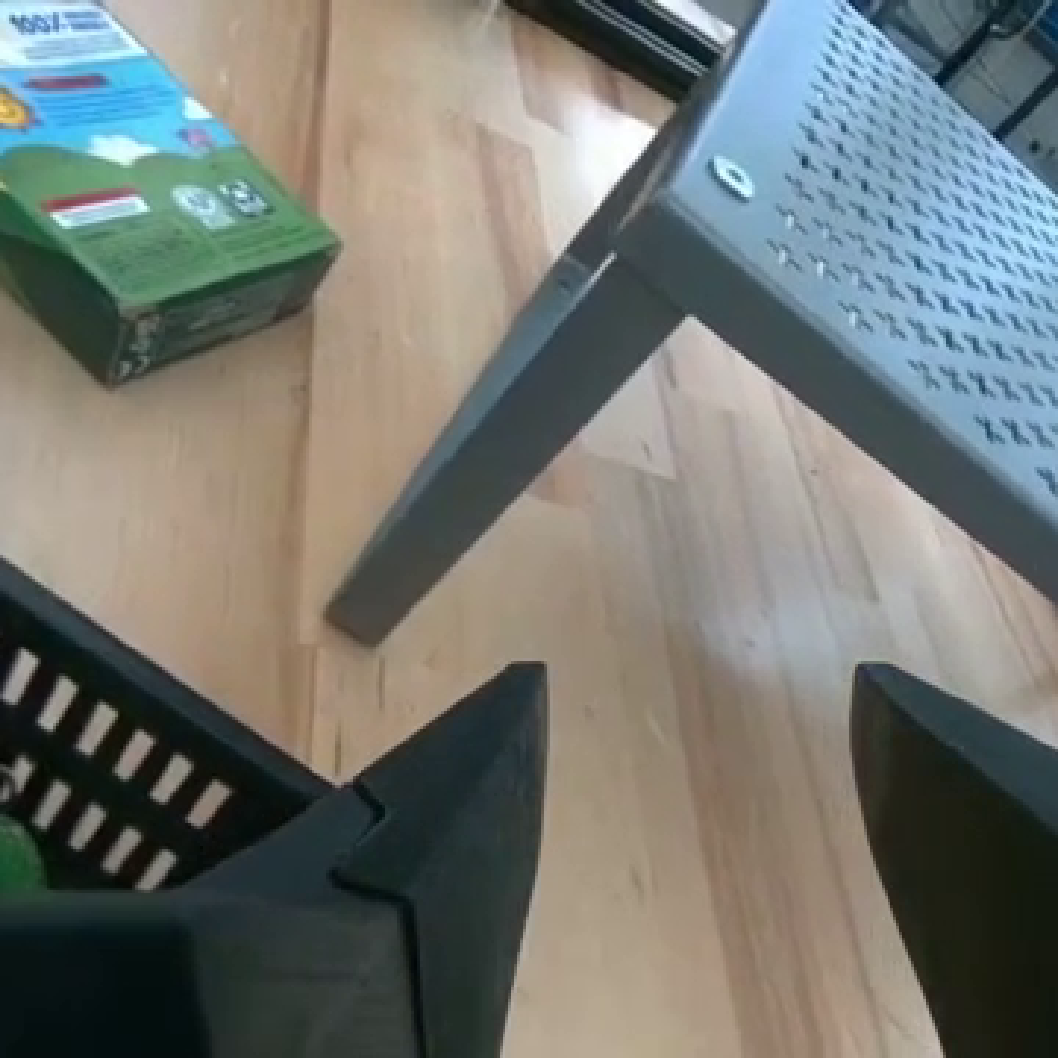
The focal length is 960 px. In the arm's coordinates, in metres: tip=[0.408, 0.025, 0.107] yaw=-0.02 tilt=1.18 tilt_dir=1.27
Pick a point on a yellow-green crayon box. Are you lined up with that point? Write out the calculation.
Yellow-green crayon box: pixel (36, 130)
Going straight down, the gripper lands at: (332, 983)
Error right in the image ≈ -0.122 m
Error up in the image ≈ 0.163 m
Image right, in the arm's axes = (cos(yaw), sin(yaw)) = (cos(-0.02), sin(-0.02)) = (1.000, -0.020)
Image up, in the arm's axes = (-sin(yaw), cos(yaw)) = (0.020, 1.000)
Move = error right · image right + error up · image up = -0.122 · (1.000, -0.020) + 0.163 · (0.020, 1.000) = (-0.119, 0.165) m
Goal = tip + move = (0.408, 0.025) + (-0.119, 0.165) = (0.289, 0.190) m
Distance to move = √((-0.119)² + 0.165²) = 0.203 m
Lined up (within 0.02 m)? 0.203 ≥ 0.02, so no
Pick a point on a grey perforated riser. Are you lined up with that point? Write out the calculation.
Grey perforated riser: pixel (906, 277)
Going straight down, the gripper lands at: (332, 983)
Error right in the image ≈ 0.043 m
Error up in the image ≈ 0.105 m
Image right, in the arm's axes = (cos(yaw), sin(yaw)) = (cos(-0.02), sin(-0.02)) = (1.000, -0.020)
Image up, in the arm's axes = (-sin(yaw), cos(yaw)) = (0.020, 1.000)
Move = error right · image right + error up · image up = 0.043 · (1.000, -0.020) + 0.105 · (0.020, 1.000) = (0.045, 0.104) m
Goal = tip + move = (0.408, 0.025) + (0.045, 0.104) = (0.453, 0.129) m
Distance to move = √(0.045² + 0.104²) = 0.113 m
Lined up (within 0.02 m)? 0.113 ≥ 0.02, so no
